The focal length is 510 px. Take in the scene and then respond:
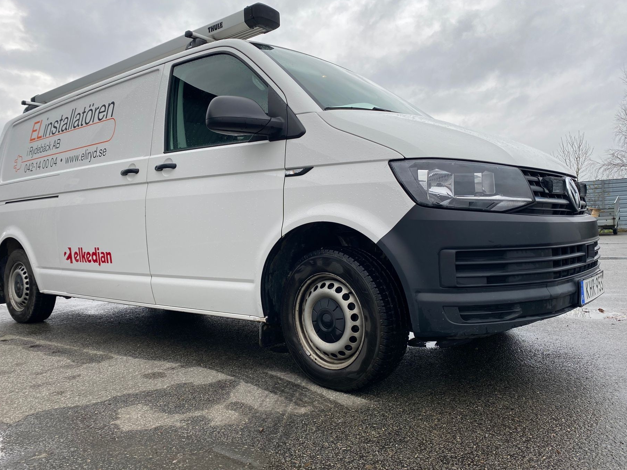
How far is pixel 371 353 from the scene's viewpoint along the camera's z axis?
2570 millimetres

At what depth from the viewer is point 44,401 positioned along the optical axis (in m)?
2.85

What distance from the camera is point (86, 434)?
2.37 meters

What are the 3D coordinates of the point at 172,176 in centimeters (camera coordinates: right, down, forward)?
(-96, -39, 348)

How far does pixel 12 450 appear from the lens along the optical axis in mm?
2227

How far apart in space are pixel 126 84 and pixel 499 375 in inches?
137

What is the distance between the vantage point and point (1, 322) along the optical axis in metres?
5.48

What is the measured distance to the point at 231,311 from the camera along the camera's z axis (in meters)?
3.18

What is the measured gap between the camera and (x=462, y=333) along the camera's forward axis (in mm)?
2388

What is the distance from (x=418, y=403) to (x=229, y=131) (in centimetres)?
177

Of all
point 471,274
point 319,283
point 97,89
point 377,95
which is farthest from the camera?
point 97,89

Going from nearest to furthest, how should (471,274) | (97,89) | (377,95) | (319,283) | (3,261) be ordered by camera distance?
1. (471,274)
2. (319,283)
3. (377,95)
4. (97,89)
5. (3,261)

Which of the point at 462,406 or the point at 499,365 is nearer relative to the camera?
the point at 462,406

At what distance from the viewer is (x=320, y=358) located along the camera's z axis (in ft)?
9.32

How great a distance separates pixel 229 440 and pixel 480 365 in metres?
1.75

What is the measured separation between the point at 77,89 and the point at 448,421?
182 inches

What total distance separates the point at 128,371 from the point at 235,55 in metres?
2.18

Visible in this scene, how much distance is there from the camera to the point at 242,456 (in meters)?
2.08

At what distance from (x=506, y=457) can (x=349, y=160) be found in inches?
59.9

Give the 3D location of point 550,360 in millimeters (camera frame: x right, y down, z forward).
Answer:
(1537, 813, 3316)

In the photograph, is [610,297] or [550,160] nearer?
[550,160]

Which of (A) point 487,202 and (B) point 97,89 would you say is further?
(B) point 97,89

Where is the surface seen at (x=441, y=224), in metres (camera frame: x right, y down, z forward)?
(0.59, -0.05, 2.37)
